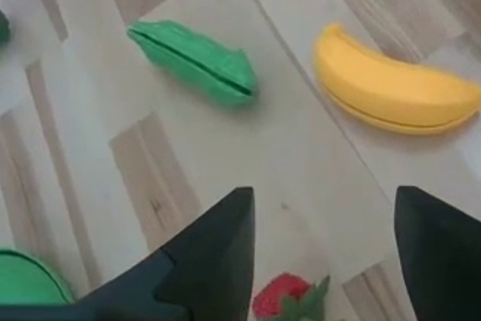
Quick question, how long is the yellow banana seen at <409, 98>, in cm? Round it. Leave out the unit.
8
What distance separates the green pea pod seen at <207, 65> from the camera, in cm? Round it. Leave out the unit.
29
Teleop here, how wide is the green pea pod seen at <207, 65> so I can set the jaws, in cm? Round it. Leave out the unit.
3
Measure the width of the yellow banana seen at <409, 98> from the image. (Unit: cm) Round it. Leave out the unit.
3
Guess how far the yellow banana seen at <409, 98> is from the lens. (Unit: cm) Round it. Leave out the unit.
24
